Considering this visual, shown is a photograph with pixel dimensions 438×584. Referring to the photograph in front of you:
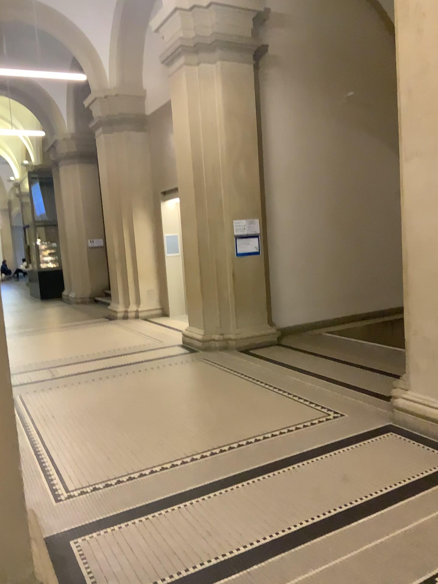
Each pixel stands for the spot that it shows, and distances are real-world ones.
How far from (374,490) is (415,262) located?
1.66 m

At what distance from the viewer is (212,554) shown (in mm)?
2373

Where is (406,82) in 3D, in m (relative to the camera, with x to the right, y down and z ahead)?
(1.38, -1.49, 3.57)

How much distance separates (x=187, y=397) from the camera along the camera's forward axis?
472 cm

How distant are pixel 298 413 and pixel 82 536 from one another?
2.14 meters

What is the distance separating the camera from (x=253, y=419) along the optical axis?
412 centimetres

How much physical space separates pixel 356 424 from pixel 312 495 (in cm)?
115

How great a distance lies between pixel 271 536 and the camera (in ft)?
8.19

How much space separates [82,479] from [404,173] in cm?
317

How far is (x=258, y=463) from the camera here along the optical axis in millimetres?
3334

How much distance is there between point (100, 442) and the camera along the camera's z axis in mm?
3826

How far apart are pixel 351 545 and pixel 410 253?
2.17 meters

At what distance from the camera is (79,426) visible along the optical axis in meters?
4.17

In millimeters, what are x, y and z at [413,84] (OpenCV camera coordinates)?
(1401, -1446, 3496)

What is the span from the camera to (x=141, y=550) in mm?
2439

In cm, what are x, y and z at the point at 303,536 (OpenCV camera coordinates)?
(44, 128, 248)

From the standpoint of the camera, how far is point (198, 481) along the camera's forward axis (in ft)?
10.3
